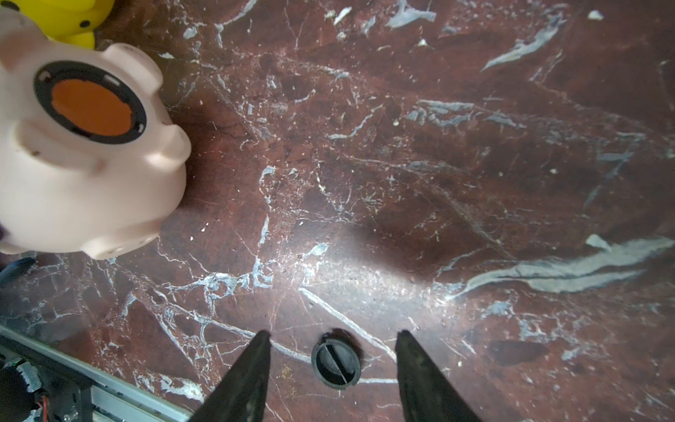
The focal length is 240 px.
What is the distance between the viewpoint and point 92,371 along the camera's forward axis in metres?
0.268

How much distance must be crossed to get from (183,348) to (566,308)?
0.288 m

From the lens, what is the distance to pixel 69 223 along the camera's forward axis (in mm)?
109

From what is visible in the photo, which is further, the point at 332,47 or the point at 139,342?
the point at 139,342

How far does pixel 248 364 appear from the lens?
0.076 m

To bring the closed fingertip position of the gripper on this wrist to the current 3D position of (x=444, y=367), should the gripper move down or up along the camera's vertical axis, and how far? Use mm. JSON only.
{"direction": "down", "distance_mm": 44}

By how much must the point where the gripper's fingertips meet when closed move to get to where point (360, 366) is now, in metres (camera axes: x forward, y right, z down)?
(0.065, 0.019, 0.049)

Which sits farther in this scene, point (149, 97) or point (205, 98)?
point (205, 98)

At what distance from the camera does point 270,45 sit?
0.161m

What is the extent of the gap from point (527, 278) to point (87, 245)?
0.771ft

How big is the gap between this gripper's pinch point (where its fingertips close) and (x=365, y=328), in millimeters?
77

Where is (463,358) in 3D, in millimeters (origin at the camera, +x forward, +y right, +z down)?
(146, 82, 87)

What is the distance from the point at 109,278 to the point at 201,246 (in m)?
0.128

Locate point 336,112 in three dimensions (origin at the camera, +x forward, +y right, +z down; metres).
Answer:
(0.153, 0.004, -0.057)

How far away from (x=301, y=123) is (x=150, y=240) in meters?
0.129

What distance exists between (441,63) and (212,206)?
0.184 metres

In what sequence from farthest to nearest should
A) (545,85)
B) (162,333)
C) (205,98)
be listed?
(162,333)
(205,98)
(545,85)

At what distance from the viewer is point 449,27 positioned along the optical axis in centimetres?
12.9

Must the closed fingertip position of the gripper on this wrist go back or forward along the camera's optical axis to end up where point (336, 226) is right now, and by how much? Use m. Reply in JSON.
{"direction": "forward", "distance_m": 0.066}

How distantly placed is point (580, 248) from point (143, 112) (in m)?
0.243

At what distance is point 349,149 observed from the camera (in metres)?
0.153

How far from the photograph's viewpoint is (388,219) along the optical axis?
150 millimetres

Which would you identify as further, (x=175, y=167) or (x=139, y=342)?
(x=139, y=342)

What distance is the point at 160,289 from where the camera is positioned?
0.721ft

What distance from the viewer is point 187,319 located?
0.214 metres

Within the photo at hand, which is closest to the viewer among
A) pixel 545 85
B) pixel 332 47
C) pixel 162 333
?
pixel 545 85

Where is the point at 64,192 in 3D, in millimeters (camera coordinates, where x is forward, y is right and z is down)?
(103, -117, -6)
